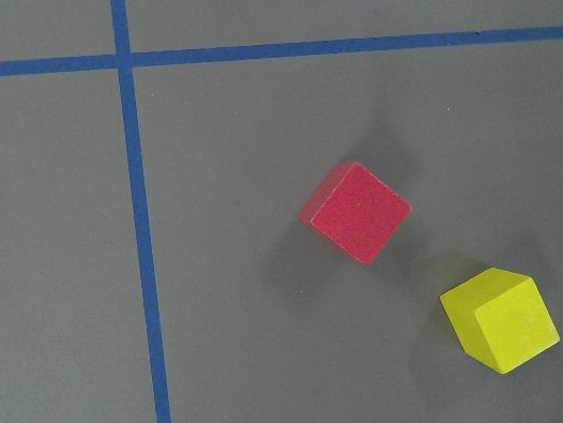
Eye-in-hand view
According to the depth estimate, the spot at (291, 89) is 14 in from the camera.
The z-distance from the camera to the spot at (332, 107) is 15 in.
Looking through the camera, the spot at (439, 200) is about 15 in away.
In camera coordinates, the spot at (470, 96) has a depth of 15 in.
